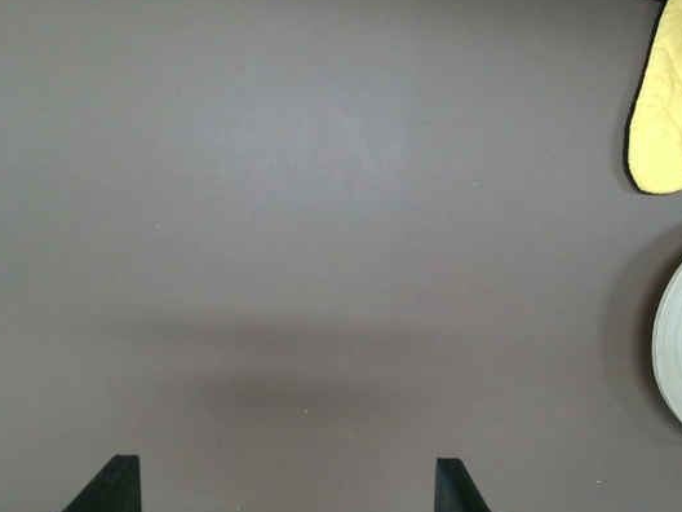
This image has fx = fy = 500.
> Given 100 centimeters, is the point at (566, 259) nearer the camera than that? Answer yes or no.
yes
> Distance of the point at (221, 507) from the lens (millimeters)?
600 millimeters
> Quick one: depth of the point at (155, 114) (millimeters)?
563 millimeters
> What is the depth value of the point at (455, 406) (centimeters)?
61.3 centimeters
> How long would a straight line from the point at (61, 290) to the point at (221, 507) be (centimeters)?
32.7 centimeters
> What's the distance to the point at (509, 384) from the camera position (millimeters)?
616 millimeters
